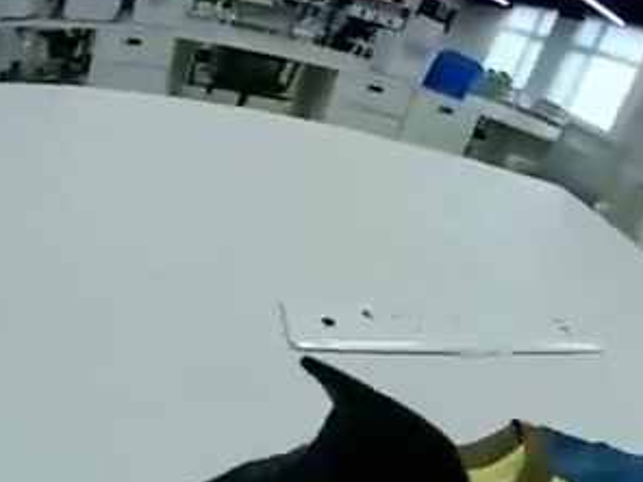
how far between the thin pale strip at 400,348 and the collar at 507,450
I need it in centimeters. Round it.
About 11 cm apart.

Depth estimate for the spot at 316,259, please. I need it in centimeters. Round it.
About 40 cm.

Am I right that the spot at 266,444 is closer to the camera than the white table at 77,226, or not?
Yes

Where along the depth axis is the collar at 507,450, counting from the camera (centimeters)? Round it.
Somewhere near 23 cm.

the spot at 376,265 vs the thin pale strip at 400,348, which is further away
The more distant is the spot at 376,265.

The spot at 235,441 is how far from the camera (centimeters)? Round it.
It's roughly 21 cm from the lens.

